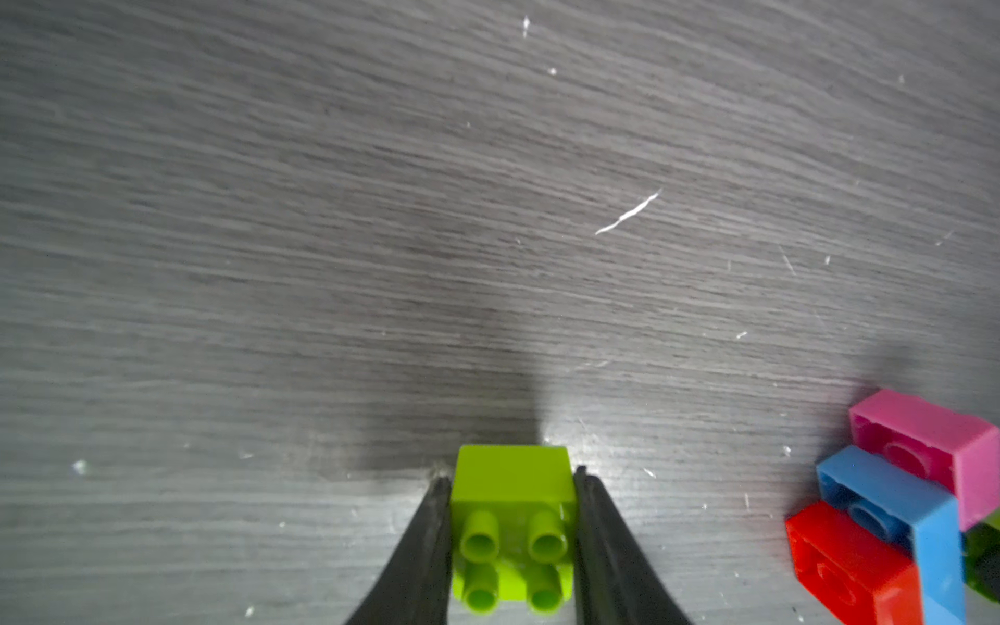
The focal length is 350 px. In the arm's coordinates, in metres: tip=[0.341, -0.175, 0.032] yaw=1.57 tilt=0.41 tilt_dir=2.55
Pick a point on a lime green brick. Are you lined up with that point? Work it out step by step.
Lime green brick: pixel (512, 491)
Where the gripper would land: (506, 500)
Error right in the picture: about -0.001 m
Error up in the picture: about 0.010 m
Picture right, in the arm's axes = (cos(yaw), sin(yaw)) = (cos(1.57), sin(1.57)) = (0.001, 1.000)
Picture up, in the arm's axes = (-sin(yaw), cos(yaw)) = (-1.000, 0.001)
Move = error right * picture right + error up * picture up = -0.001 * (0.001, 1.000) + 0.010 * (-1.000, 0.001) = (-0.010, -0.001) m
Target = tip + move = (0.341, -0.175) + (-0.010, -0.001) = (0.331, -0.176) m
Length of the move = sqrt((-0.010)^2 + (-0.001)^2) = 0.010 m
Lined up (within 0.02 m)? 0.010 < 0.02, so yes
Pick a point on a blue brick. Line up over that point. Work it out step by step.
Blue brick: pixel (904, 509)
Where the gripper would land: (506, 500)
Error right in the picture: about 0.130 m
Error up in the picture: about -0.015 m
Picture right, in the arm's axes = (cos(yaw), sin(yaw)) = (cos(1.57), sin(1.57)) = (0.001, 1.000)
Picture up, in the arm's axes = (-sin(yaw), cos(yaw)) = (-1.000, 0.001)
Move = error right * picture right + error up * picture up = 0.130 * (0.001, 1.000) + (-0.015) * (-1.000, 0.001) = (0.015, 0.130) m
Target = tip + move = (0.341, -0.175) + (0.015, 0.130) = (0.356, -0.045) m
Length of the move = sqrt(0.015^2 + 0.130^2) = 0.131 m
Lined up before the move (within 0.02 m)? 0.131 >= 0.02, so no
